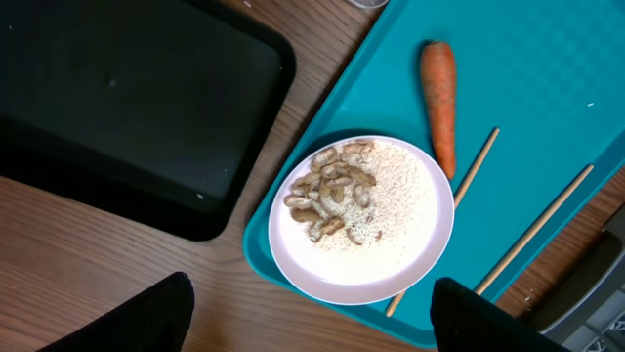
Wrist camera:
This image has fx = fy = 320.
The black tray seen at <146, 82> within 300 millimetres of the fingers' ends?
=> Yes.
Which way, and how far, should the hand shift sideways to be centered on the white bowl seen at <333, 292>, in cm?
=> right: 2.2
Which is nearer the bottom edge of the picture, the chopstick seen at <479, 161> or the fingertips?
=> The fingertips.
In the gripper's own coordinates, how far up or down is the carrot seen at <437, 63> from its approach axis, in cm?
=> up: 4.1
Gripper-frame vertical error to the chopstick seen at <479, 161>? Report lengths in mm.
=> down: 55
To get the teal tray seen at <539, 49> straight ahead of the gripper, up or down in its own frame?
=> up
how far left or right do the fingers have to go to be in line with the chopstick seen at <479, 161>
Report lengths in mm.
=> right: 168
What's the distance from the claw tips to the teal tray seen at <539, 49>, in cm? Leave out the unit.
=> 32.6
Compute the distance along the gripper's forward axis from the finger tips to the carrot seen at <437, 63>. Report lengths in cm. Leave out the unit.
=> 20.7
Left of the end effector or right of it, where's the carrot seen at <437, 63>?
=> right
